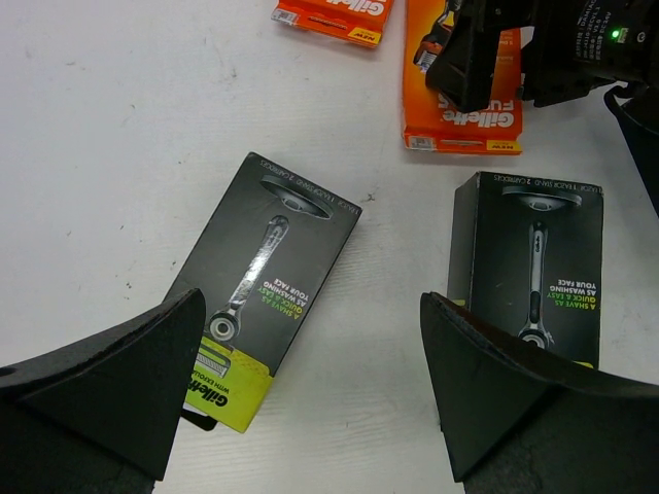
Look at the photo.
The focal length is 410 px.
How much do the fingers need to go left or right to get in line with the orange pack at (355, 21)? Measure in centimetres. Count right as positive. 2.5
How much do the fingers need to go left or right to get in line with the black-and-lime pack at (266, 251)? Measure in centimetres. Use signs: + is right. -4.1
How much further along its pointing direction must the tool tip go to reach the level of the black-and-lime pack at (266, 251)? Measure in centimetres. 10.3
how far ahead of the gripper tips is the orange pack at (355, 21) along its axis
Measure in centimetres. 30.1
